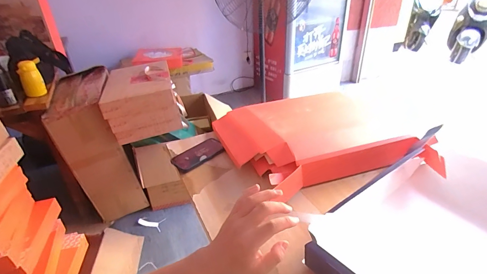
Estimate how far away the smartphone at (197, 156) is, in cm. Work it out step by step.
Edge pixels: (176, 167), (221, 143)
True size across the line of sight ≈ 15.0 cm
Size in pixels = √((221 - 176)² + (167 - 143)²) = 51 px
Focal length ≈ 300 px
Depth = focal length × true size / size in pixels = 300 × 15.0 / 51 = 88.2 cm
